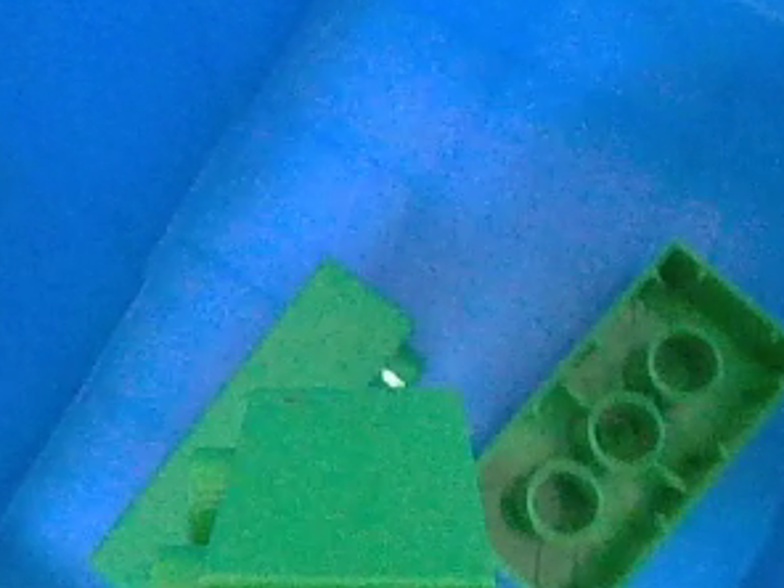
Is the width of the green lego at (682,369) greater than 0.018 metres?
1. No
2. Yes
2. Yes
Toward the green lego at (682,369): must the green brick at (348,586) shift left or right in the frame?
1. right
2. left
1. right
Would carrying the green brick at (348,586) to the green lego at (682,369) move it farther from the camera or closer to the camera?
1. farther
2. closer
1. farther
